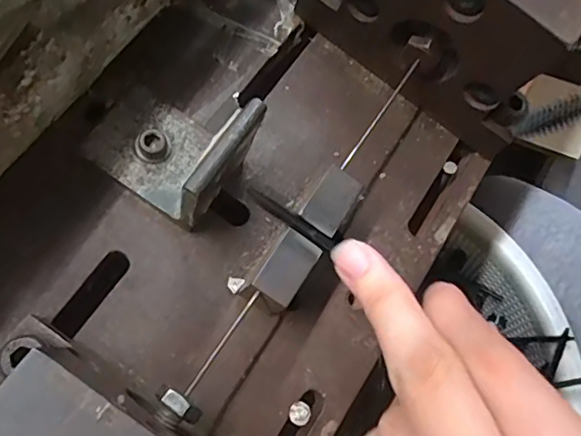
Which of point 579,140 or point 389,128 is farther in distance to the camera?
point 579,140

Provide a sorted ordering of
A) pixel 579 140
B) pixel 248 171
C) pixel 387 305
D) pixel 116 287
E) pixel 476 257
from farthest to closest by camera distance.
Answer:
pixel 579 140, pixel 476 257, pixel 248 171, pixel 116 287, pixel 387 305

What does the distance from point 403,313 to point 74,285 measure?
111 mm

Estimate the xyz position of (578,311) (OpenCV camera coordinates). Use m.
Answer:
(0.215, 0.070, 0.397)

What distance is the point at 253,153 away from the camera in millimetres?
207

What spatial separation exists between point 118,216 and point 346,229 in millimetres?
85

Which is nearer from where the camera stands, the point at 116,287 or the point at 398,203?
the point at 116,287

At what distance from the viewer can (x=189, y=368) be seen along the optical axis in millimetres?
183

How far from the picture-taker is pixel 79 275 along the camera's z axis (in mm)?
183

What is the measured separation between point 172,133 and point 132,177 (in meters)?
0.022

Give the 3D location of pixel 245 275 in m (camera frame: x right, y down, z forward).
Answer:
(-0.017, 0.021, 0.195)

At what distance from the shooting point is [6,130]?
20.2 centimetres

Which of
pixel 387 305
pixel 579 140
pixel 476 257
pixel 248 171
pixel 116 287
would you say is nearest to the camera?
pixel 387 305

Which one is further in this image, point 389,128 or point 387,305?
point 389,128

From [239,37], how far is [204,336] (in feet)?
0.393

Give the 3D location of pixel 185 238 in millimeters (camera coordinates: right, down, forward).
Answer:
(-38, 8, 194)

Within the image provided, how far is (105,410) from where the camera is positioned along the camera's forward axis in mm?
111

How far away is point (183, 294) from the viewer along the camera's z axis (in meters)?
0.189

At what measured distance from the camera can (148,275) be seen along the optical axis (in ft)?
0.616

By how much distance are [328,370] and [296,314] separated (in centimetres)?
2.3

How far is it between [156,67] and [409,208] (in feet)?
0.375

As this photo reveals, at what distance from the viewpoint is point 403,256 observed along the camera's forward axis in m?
0.211

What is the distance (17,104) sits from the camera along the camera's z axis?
0.206 meters
